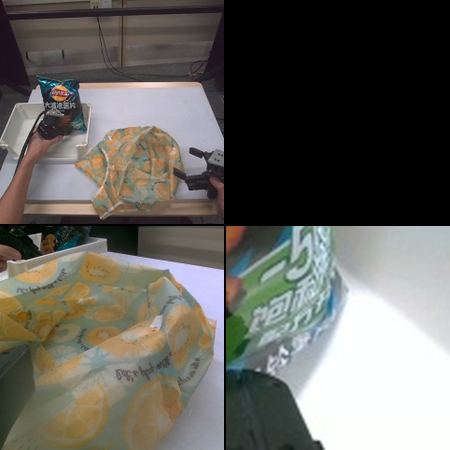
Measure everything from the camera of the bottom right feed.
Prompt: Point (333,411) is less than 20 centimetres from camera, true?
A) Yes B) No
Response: A

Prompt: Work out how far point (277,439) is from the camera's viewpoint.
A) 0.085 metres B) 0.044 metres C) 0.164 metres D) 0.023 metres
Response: A

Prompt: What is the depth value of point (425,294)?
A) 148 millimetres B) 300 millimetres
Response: A

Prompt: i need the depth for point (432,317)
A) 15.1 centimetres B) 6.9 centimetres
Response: A

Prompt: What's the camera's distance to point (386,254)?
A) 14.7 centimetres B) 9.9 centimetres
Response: A

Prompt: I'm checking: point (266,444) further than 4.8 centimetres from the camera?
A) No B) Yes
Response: B

